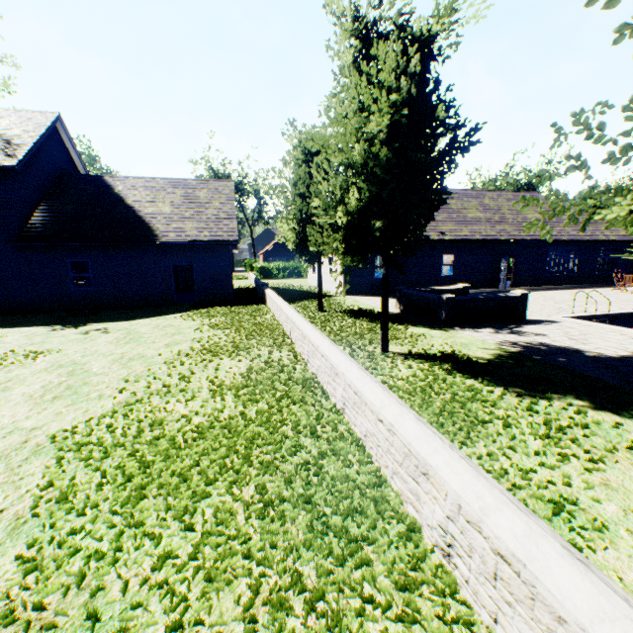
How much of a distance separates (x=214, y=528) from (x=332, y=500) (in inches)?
44.4

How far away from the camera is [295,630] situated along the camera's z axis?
6.97ft

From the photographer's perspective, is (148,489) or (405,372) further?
(405,372)

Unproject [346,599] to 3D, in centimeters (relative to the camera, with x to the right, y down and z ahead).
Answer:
(22, 205, 229)

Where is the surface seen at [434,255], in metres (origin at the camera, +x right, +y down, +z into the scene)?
(8.00, -4.12, 21.42)

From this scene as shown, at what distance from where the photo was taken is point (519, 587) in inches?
72.0

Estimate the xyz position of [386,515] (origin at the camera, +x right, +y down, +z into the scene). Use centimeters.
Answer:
(67, 192, 305)

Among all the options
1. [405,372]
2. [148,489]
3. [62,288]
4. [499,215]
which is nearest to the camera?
[148,489]

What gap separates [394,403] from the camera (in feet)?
11.6

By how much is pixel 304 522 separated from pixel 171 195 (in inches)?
848

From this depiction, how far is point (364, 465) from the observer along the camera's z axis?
3.71m

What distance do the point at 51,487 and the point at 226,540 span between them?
2.28 m

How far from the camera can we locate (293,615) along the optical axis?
2199 millimetres

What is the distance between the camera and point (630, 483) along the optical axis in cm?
342

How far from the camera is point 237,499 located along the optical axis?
326 centimetres

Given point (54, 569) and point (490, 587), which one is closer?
point (490, 587)

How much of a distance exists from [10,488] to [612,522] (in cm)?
616

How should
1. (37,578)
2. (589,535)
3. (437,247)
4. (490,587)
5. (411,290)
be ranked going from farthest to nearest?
(437,247) → (411,290) → (589,535) → (37,578) → (490,587)

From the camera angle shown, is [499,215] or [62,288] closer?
[62,288]

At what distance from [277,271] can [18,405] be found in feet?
111

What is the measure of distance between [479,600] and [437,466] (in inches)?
33.3

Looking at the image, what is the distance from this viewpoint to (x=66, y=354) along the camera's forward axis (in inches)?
336

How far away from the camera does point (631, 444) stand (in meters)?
4.11
